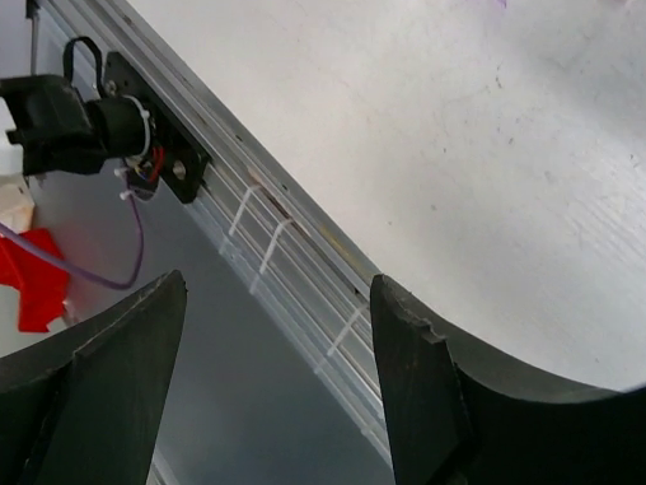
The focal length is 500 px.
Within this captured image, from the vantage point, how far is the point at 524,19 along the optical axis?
265 millimetres

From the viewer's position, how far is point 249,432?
1.837 feet

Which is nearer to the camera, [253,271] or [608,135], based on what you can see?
[608,135]

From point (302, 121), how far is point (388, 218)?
0.343ft

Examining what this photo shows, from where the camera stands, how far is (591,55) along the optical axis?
0.249m

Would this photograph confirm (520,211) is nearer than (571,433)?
No

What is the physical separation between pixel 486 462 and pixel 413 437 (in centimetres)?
3.8

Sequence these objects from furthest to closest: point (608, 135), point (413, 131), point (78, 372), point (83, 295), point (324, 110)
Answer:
point (83, 295) → point (324, 110) → point (413, 131) → point (608, 135) → point (78, 372)

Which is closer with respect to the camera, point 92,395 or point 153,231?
point 92,395

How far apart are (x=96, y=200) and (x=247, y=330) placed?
0.332 meters

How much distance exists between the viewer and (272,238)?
45.2 centimetres

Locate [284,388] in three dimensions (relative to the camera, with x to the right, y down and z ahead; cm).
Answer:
(-3.9, 14.5, 49.7)

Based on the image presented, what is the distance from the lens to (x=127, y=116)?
1.609ft

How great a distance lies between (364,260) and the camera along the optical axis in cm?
38.7

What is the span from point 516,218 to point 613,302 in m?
0.067

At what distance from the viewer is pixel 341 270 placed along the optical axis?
1.345 feet

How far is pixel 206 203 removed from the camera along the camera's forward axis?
1.664ft

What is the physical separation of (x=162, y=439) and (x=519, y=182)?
2.147 feet

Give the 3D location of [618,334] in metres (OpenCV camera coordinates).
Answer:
(0.160, 0.049, 0.277)

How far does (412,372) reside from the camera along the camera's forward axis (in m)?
0.100

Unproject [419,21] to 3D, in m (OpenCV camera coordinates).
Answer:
(0.059, -0.136, 0.304)

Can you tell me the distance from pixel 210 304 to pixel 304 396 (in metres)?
0.151

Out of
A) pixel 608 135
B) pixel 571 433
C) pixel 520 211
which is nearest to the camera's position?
pixel 571 433
